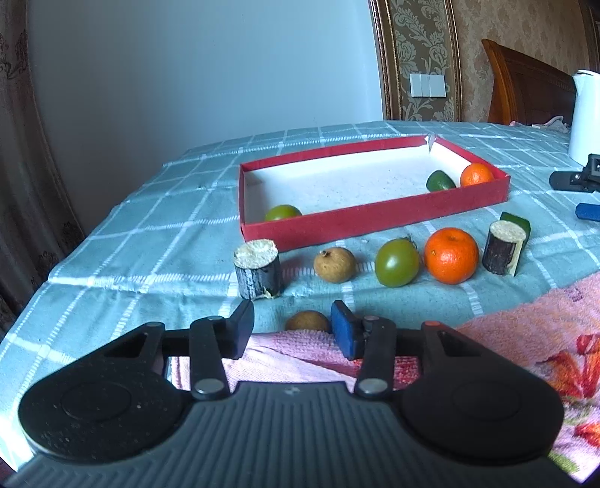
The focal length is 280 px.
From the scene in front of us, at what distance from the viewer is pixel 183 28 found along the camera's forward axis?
2.160ft

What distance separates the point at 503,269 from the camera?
17.1 cm

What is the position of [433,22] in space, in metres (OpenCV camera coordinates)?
(0.535, -0.813, 0.714)

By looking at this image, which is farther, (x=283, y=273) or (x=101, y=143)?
(x=101, y=143)

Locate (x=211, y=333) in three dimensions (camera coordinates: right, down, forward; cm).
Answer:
(-2.7, 3.2, 8.8)

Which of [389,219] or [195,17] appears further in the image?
[195,17]

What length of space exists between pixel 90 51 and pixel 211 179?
0.77 meters

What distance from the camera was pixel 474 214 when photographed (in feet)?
0.83

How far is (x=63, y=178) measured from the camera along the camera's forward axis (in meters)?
0.77

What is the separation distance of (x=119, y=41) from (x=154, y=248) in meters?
0.84

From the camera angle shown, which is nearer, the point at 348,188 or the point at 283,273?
the point at 283,273

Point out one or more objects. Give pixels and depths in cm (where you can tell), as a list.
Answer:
- orange tangerine (451, 255): 17.1 cm
- green fruit (396, 263): 17.9 cm
- pink towel (524, 337)
- red box (375, 221): 24.4 cm
- small brown longan (307, 320): 16.0 cm

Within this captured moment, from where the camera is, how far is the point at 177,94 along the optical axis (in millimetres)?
766

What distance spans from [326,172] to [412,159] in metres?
0.14

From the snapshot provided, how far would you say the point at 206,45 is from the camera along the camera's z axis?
707mm

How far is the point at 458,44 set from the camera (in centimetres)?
76.8

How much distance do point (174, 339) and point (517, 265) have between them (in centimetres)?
23.6

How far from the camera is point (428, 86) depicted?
0.84 m
